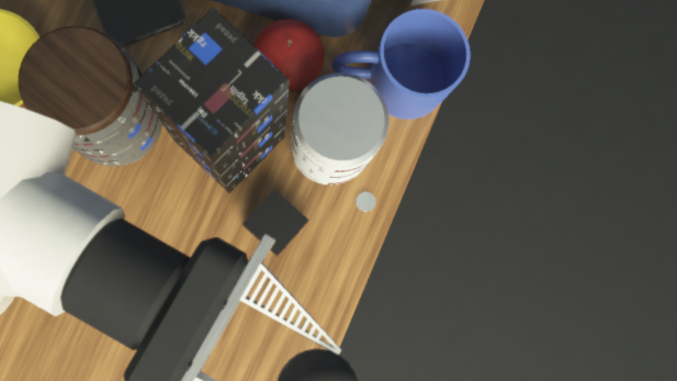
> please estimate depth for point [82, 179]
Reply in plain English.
I'd estimate 0.62m.
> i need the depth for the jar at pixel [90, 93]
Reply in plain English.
It's roughly 0.49m from the lens.
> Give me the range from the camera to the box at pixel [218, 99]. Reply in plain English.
It's about 0.45m away.
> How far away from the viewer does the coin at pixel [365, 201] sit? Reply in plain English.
It's about 0.64m away.
